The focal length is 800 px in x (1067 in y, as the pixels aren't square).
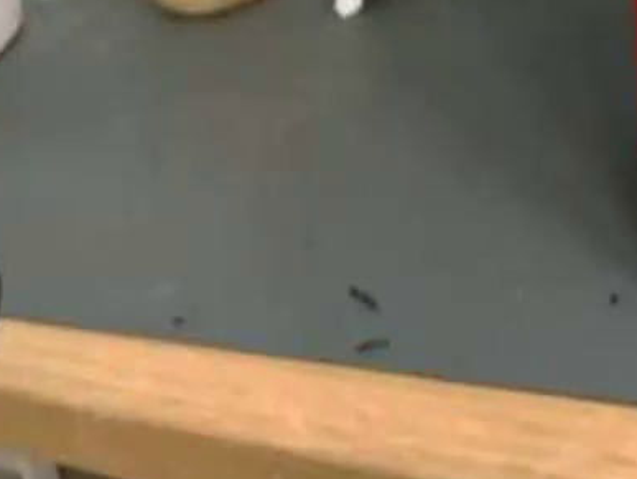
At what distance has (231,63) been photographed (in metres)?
0.428

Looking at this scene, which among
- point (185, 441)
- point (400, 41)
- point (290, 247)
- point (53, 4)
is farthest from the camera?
point (53, 4)

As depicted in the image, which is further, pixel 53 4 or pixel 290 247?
pixel 53 4

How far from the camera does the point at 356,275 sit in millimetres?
274

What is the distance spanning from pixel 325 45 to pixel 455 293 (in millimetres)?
195

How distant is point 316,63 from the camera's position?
0.411 meters

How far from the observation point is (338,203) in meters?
0.311

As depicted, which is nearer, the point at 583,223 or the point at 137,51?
the point at 583,223

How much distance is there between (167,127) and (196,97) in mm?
27

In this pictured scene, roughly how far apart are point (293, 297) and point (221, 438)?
0.178 feet

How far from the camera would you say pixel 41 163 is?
373 mm

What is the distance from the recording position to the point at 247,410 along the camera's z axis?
0.769 ft

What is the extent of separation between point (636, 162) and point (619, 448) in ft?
0.390

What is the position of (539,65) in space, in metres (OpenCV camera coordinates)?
(0.101, -0.059, 0.374)

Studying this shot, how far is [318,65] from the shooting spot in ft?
1.348

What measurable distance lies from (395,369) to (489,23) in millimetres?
222

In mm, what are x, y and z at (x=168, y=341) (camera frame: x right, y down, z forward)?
(-50, 26, 263)

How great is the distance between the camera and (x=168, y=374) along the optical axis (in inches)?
9.88

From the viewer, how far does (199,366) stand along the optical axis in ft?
0.829

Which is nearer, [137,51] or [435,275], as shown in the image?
[435,275]

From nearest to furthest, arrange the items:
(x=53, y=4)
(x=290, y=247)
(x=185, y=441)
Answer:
1. (x=185, y=441)
2. (x=290, y=247)
3. (x=53, y=4)

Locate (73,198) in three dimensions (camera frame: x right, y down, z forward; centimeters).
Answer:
(-10.7, -1.3, 34.5)
